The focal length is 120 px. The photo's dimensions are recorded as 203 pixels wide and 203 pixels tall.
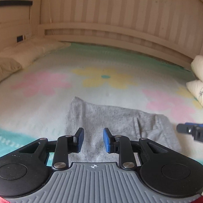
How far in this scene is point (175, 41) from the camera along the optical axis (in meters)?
0.964

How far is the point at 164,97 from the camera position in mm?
530

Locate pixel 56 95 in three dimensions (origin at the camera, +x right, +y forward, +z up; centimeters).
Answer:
(-18.1, 44.4, 2.4)

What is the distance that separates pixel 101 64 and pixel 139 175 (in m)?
0.758

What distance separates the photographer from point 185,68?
1062mm

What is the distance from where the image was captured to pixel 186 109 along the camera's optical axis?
47.8cm

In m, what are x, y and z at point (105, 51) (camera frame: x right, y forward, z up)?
(0.041, 1.023, 0.467)

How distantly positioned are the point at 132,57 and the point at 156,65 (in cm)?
23.6

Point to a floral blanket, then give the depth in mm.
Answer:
[52,93], 450 mm

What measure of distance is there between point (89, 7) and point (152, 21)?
0.649m

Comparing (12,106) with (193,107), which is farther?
(193,107)

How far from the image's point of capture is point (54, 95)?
443 mm

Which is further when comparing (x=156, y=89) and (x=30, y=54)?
(x=30, y=54)

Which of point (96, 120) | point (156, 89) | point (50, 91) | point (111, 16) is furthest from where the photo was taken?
point (111, 16)

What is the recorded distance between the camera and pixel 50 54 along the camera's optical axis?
0.871 meters

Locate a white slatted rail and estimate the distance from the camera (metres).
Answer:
(111, 36), 1.038 metres

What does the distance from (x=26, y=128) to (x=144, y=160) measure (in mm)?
343

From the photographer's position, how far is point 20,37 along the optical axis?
2.737 ft

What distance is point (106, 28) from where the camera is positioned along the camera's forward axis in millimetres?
983
